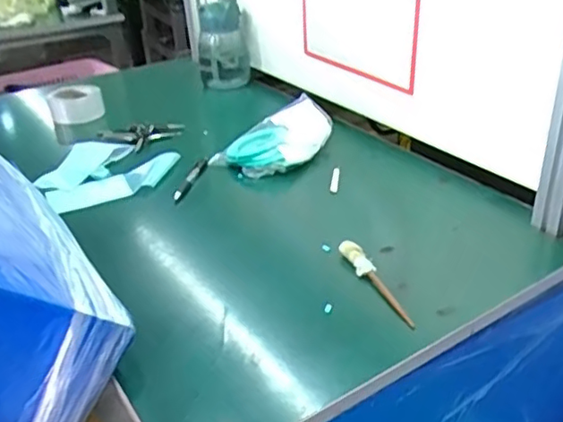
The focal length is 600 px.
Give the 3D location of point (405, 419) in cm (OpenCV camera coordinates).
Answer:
(14.6, 24.5, 68.9)

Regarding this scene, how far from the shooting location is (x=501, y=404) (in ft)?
2.752

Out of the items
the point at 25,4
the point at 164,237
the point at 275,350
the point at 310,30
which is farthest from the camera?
the point at 25,4

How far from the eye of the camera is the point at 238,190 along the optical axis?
0.979 meters

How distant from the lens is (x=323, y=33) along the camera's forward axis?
47.15 inches

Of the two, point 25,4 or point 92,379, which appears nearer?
point 92,379

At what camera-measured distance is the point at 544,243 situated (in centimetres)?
78.3

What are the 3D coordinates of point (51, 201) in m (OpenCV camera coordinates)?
(-0.355, -0.015, 0.948)

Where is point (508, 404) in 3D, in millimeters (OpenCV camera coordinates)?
(330, 281, 847)

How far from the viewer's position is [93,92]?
4.224 ft

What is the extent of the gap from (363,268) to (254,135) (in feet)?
1.408

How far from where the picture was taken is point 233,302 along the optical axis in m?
0.718

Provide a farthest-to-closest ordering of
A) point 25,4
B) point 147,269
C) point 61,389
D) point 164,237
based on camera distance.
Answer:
1. point 25,4
2. point 164,237
3. point 147,269
4. point 61,389

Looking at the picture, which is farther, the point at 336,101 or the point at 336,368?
the point at 336,101

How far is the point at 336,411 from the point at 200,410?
133mm

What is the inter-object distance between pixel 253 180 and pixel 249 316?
1.126 ft

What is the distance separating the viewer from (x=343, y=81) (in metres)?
1.361

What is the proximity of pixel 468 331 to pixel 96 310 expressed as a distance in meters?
0.392

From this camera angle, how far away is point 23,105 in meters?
1.706

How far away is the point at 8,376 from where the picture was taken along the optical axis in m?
0.574

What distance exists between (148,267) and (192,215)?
0.572 feet

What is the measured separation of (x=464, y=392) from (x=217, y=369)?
324mm

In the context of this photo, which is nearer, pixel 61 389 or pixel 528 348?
pixel 61 389
